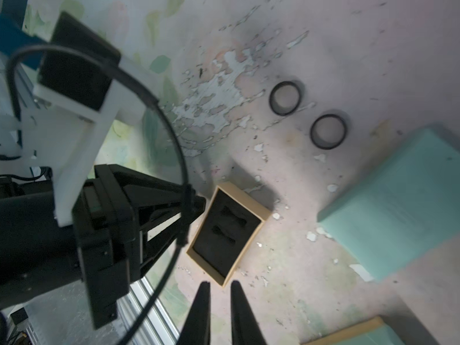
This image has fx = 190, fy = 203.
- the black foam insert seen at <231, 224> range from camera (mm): 169
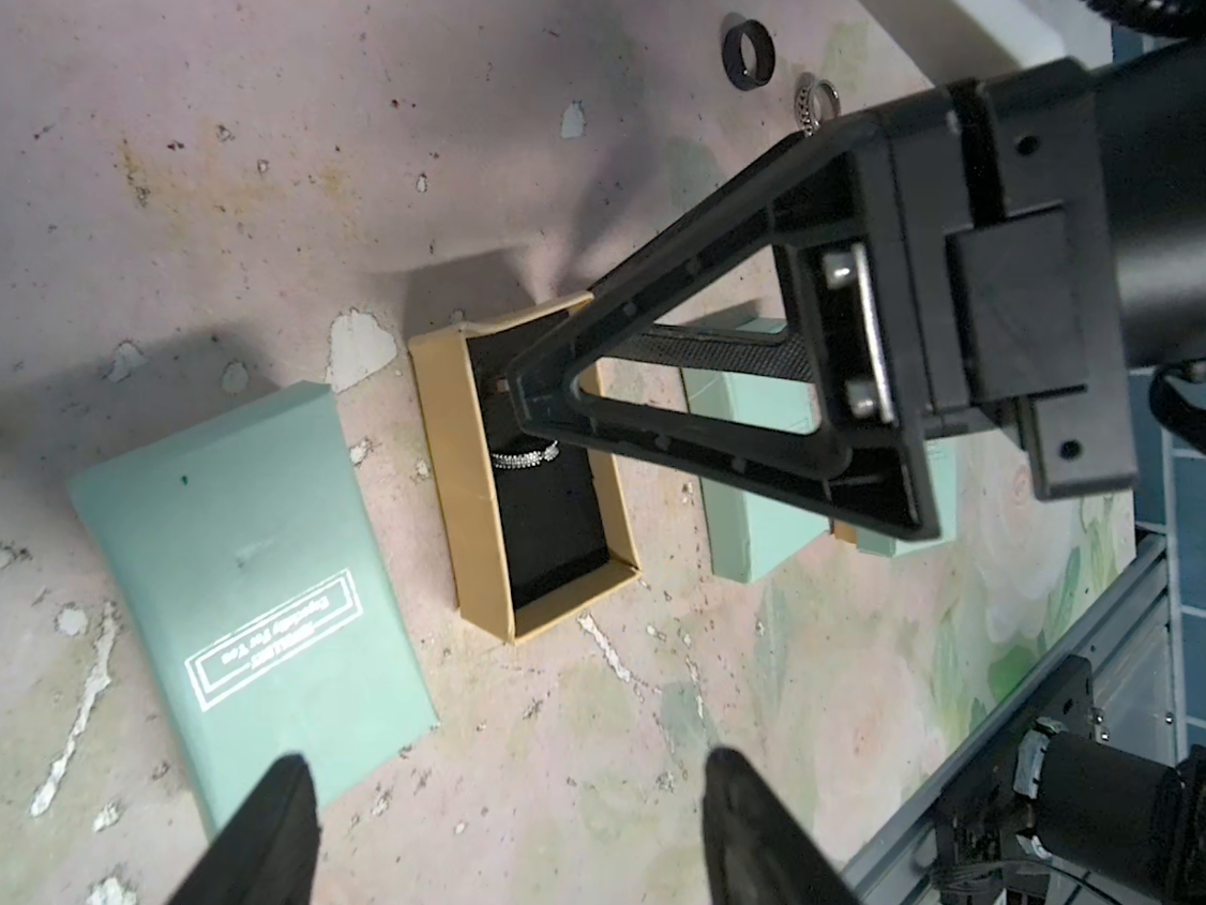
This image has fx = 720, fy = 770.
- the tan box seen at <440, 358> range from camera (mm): 182
